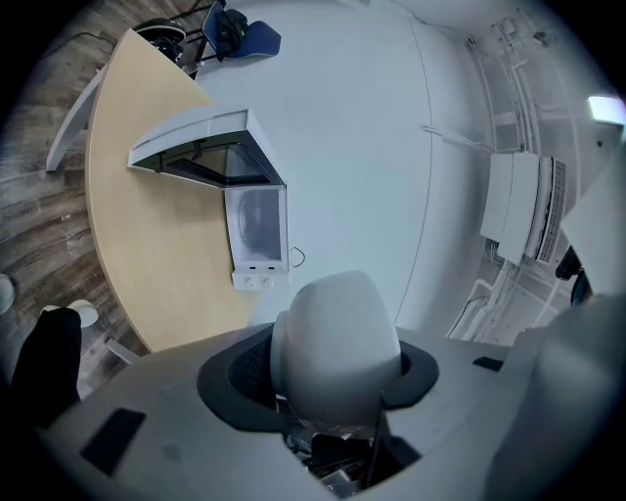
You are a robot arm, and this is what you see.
From the viewpoint of this photo, the spot at pixel x=410, y=267 is 50.3 in away.
The 3D distance between the spot at pixel x=412, y=200 and the spot at pixel x=433, y=219 comes to 12.7 in.
The distance between the camera and the spot at pixel x=428, y=250 comes out to 48.4 in.
The spot at pixel x=433, y=219 has a depth from the camera of 44.0 in.
The depth of the spot at pixel x=316, y=258 is 46.4 in.
Depth-wise, of the spot at pixel x=412, y=200 and the spot at pixel x=328, y=134, the nearer is the spot at pixel x=328, y=134.
